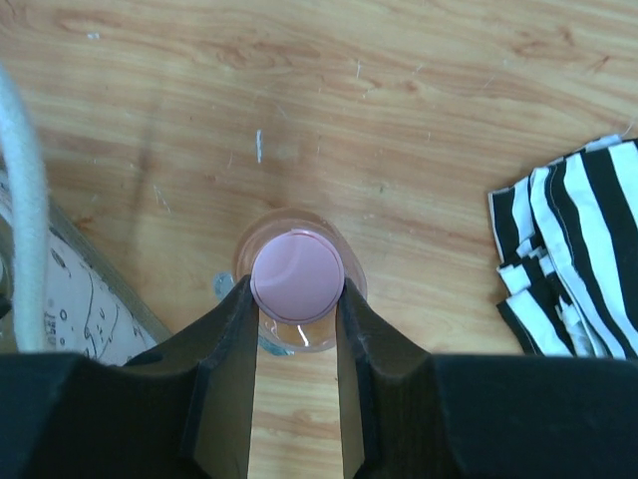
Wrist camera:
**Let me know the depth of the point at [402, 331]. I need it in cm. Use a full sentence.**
In this image, the depth of the point at [402, 331] is roughly 33.5 cm.

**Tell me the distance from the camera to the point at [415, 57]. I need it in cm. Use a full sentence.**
From the viewpoint of this photo, the point at [415, 57] is 32.0 cm away.

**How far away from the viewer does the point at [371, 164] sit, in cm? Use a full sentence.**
Seen from the camera, the point at [371, 164] lies at a depth of 32.4 cm.

